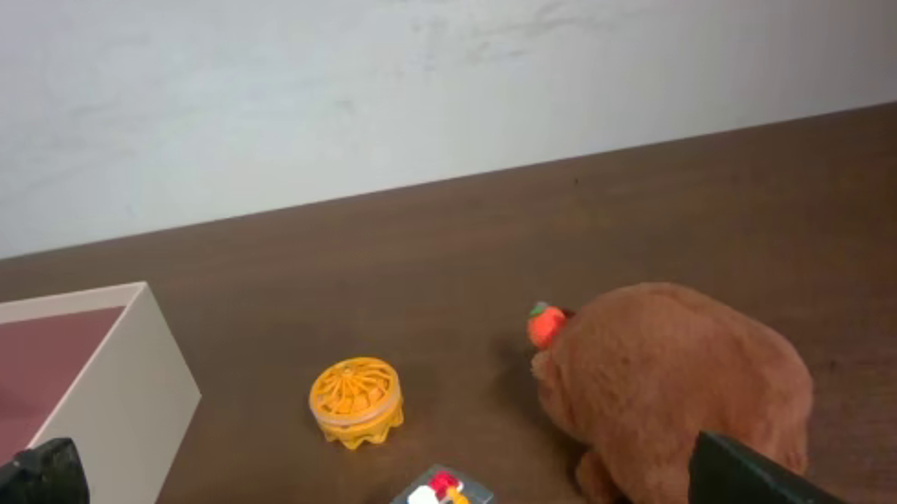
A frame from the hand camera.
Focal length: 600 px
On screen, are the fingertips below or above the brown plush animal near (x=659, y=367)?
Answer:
below
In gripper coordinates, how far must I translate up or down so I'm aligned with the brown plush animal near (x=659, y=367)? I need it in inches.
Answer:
down by 2.6
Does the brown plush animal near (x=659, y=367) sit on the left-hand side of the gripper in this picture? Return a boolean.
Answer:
false
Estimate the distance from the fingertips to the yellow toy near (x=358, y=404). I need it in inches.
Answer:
9.1
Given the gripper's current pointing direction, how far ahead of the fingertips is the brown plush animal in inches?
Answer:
4.7
